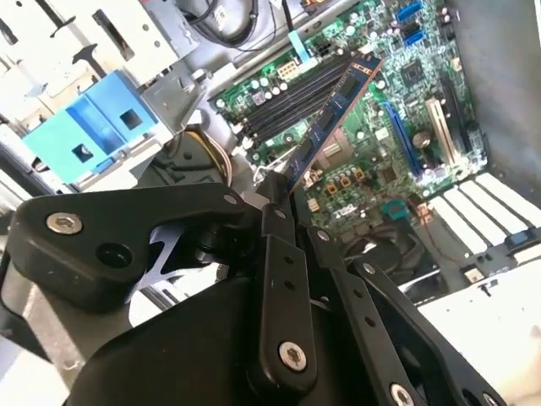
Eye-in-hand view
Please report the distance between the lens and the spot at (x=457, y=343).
612mm
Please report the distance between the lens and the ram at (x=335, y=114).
140mm
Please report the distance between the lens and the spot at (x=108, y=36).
194mm
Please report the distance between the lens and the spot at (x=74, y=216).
73mm
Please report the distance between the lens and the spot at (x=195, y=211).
98mm
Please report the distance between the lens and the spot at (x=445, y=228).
374mm
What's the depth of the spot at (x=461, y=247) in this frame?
342mm
